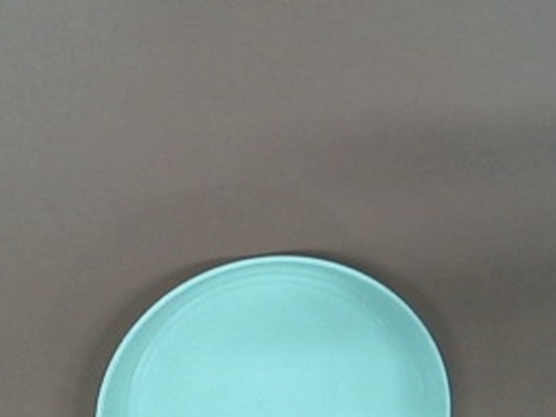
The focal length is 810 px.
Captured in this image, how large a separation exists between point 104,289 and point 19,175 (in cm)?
7.6

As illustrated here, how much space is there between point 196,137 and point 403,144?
112 mm

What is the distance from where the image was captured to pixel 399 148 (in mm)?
439

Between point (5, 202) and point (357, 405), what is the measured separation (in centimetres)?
22.9

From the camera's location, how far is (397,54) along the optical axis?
0.428 meters

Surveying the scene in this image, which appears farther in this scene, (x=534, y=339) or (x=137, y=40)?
(x=534, y=339)

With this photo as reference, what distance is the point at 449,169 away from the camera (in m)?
0.445

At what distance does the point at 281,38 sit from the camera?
420 mm

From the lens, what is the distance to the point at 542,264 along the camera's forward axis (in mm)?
462

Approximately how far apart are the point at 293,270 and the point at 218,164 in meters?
0.070

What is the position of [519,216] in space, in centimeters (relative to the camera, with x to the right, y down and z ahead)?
(13.7, 0.5, 45.5)

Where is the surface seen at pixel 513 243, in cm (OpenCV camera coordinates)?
(13.4, 2.1, 45.8)

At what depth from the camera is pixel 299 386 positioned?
1.511ft

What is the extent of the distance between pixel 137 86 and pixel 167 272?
0.334 feet

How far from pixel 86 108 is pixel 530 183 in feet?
0.807

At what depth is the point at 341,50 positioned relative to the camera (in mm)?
425

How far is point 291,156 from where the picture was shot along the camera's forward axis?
1.425ft

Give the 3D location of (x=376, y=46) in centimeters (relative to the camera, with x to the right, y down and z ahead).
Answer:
(5.2, -8.5, 42.7)

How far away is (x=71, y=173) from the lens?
42.4 cm

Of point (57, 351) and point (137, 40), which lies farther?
point (57, 351)
